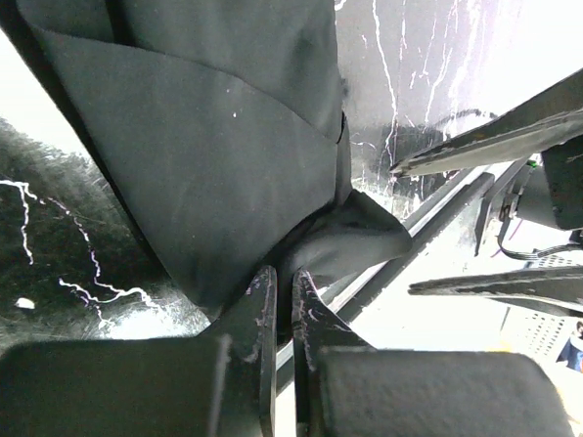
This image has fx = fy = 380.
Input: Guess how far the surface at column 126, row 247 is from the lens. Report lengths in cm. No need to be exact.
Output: Roughly 11 cm
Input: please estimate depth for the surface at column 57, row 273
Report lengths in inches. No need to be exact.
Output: Roughly 4 in
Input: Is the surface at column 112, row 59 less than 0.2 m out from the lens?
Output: Yes
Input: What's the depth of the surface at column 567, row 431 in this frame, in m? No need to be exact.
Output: Roughly 0.03 m
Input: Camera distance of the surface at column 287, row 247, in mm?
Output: Roughly 144 mm
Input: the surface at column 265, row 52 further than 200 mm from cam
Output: No
